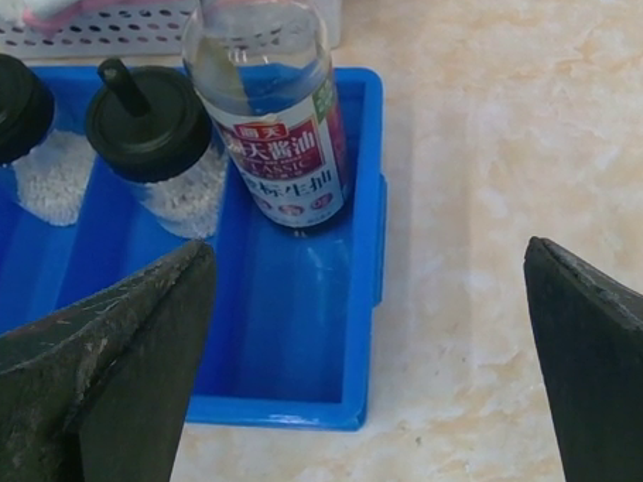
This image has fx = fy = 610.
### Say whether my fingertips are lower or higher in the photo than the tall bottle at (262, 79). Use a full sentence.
In the photo, the fingertips appear lower than the tall bottle at (262, 79).

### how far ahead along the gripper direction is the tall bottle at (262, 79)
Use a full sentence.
Along the gripper's pointing direction, the tall bottle at (262, 79) lies ahead of the fingertips by 11.3 centimeters.

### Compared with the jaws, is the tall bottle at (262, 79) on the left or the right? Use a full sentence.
Relative to the end effector, the tall bottle at (262, 79) falls on the left.

